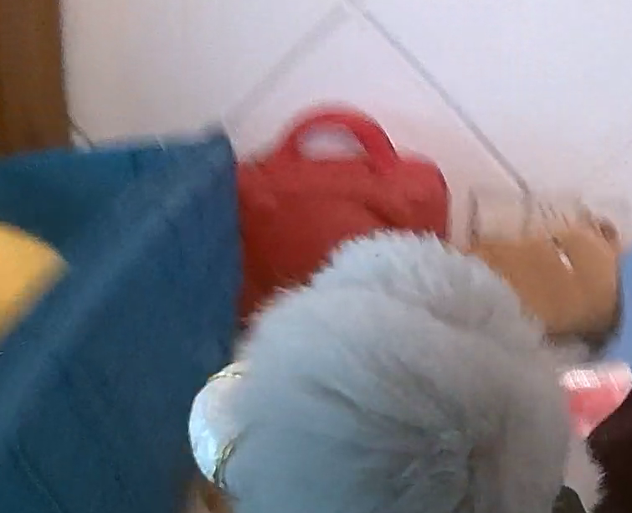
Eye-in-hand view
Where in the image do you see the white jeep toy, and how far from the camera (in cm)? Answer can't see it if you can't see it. can't see it
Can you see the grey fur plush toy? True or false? true
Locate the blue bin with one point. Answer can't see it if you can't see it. (88, 381)
